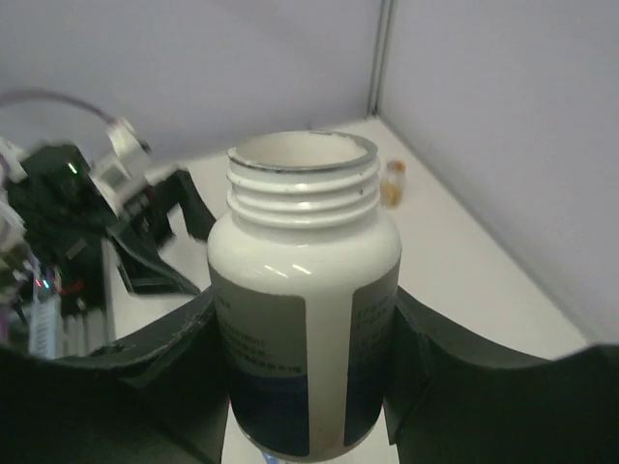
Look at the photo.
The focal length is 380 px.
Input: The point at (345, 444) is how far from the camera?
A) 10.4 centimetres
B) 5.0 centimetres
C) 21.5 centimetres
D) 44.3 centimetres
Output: A
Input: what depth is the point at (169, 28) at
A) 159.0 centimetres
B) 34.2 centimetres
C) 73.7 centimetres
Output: C
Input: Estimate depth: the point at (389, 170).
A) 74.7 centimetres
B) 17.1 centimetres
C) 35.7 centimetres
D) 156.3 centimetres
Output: A
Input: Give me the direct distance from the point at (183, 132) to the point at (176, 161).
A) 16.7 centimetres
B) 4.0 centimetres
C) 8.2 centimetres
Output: C
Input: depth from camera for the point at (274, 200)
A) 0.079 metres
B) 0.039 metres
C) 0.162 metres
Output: A
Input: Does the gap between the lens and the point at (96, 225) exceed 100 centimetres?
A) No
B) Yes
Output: A
